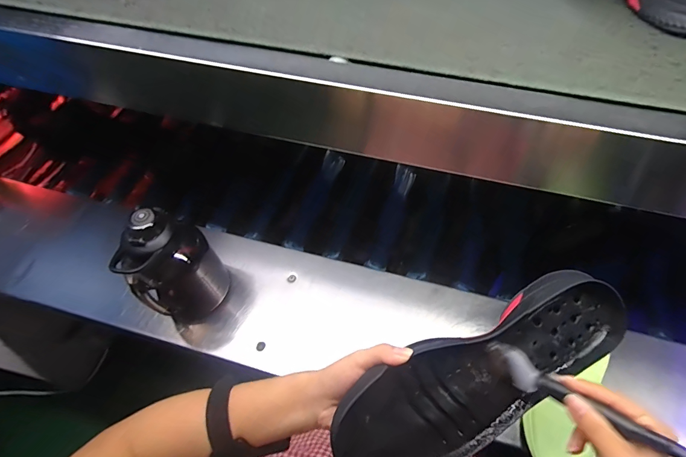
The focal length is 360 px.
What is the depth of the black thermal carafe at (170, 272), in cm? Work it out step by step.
Opposite edges: (120, 237), (227, 296)
Physical span: about 20.4 cm
Span in pixels = sqrt((227 - 120)^2 + (296 - 237)^2) = 122 px
Distance from the camera = focal length * physical span / span in pixels = 360 * 20.4 / 122 = 60.2 cm
